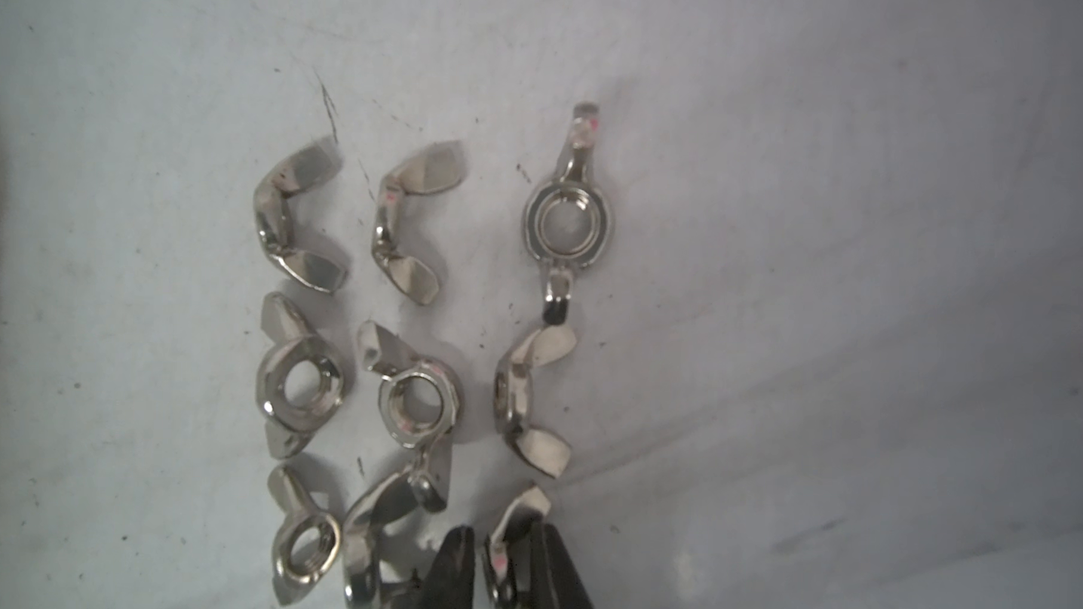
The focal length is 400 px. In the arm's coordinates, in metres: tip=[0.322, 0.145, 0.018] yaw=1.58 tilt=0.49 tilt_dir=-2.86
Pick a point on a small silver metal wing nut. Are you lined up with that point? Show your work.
Small silver metal wing nut: at (500, 571)
Going straight down, the gripper lands at: (507, 548)
Offset right in the image ≈ -0.001 m
Offset up in the image ≈ -0.003 m
Image right, in the arm's axes = (cos(yaw), sin(yaw)) = (cos(1.58), sin(1.58)) = (-0.009, 1.000)
Image up, in the arm's axes = (-sin(yaw), cos(yaw)) = (-1.000, -0.009)
Move = offset right * image right + offset up * image up = -0.001 * (-0.009, 1.000) + (-0.003) * (-1.000, -0.009) = (0.003, -0.001) m
Target = tip + move = (0.322, 0.145) + (0.003, -0.001) = (0.325, 0.144) m
Length of the move = sqrt(0.003^2 + (-0.001)^2) = 0.003 m
Lined up (within 0.02 m)? 0.003 < 0.02, so yes
